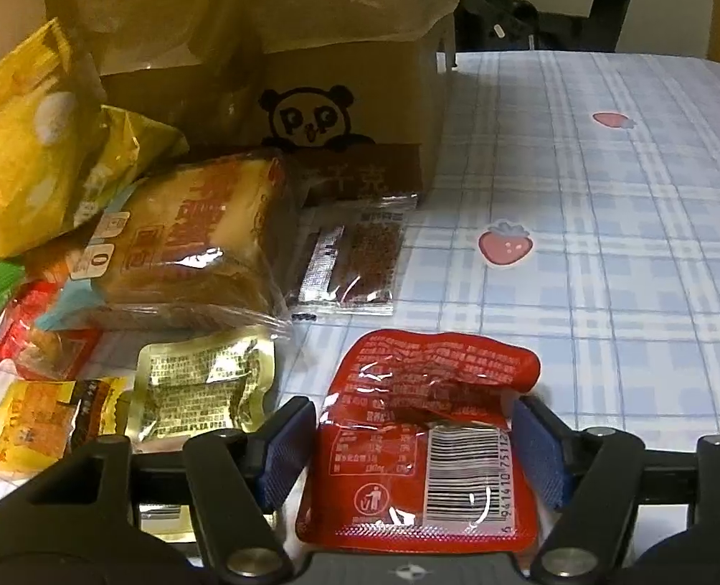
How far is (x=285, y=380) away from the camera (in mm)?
195

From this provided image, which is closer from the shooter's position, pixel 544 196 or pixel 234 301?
pixel 234 301

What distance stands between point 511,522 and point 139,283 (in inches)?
6.04

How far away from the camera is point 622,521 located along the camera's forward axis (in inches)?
2.40

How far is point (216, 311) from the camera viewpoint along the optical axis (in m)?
0.20

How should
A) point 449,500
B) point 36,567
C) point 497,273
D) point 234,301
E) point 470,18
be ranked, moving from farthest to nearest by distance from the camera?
point 470,18
point 497,273
point 234,301
point 449,500
point 36,567

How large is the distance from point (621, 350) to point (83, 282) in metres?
0.21

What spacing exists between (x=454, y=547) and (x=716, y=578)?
69 mm

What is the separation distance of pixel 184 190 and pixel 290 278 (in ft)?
0.20

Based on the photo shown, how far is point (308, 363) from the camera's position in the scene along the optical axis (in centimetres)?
20.0

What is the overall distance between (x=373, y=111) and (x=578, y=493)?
20.0 centimetres

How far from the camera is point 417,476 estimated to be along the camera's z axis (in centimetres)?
12.1

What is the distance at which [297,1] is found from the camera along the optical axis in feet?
0.66

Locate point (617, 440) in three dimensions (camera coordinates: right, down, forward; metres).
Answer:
(0.045, 0.027, 0.084)

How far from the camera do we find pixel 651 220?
0.23 metres

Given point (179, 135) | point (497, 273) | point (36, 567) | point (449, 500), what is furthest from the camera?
point (179, 135)

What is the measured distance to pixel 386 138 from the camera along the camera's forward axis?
242 millimetres

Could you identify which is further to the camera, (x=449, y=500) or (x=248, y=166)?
(x=248, y=166)

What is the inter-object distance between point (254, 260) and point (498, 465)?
0.12 metres

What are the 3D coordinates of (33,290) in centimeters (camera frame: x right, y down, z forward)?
(-16.6, 0.0, 23.5)

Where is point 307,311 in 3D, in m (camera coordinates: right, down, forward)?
(-0.022, 0.008, 0.220)

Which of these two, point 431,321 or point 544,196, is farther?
point 544,196

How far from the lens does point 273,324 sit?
19.5 cm
